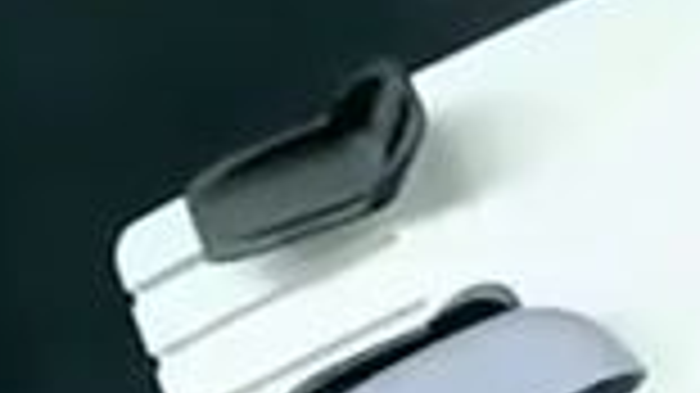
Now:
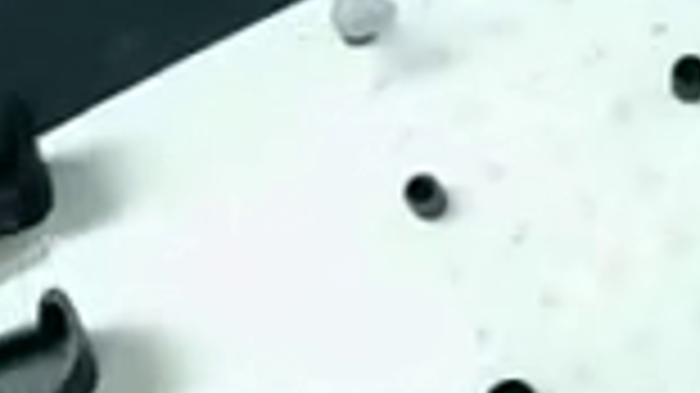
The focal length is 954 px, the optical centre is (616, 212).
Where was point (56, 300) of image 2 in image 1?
[488, 294]
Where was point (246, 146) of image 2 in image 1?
[649, 107]
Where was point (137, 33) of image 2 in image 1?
out of view
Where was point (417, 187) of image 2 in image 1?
out of view
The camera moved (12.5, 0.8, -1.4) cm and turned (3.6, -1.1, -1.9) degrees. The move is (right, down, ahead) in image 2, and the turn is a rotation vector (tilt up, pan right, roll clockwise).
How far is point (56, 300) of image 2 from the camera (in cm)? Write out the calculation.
In image 1: (488, 294)
Lens distortion: too large to triangulate
Depth ≈ 22.2 cm
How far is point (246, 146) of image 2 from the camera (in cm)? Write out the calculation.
In image 1: (649, 107)
Lens distortion: too large to triangulate
Depth ≈ 26.9 cm
